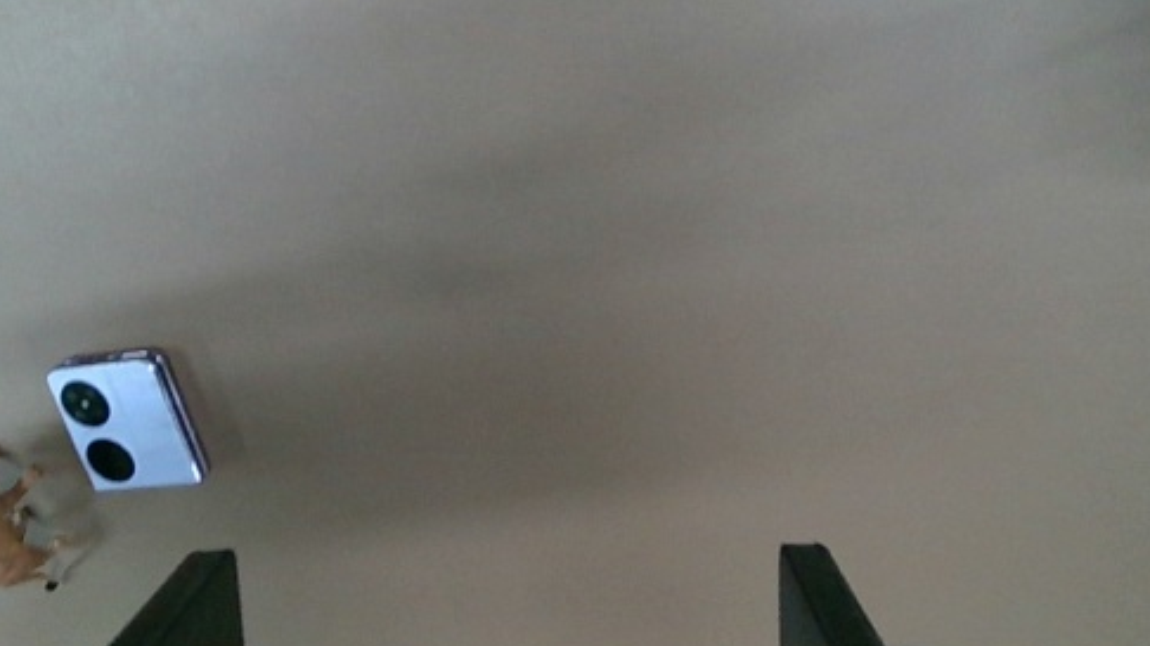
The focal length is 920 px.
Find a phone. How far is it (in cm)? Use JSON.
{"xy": [121, 403], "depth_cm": 53.4}
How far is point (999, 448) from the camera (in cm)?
46.1
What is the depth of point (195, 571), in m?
0.140
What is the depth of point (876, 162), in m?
0.419
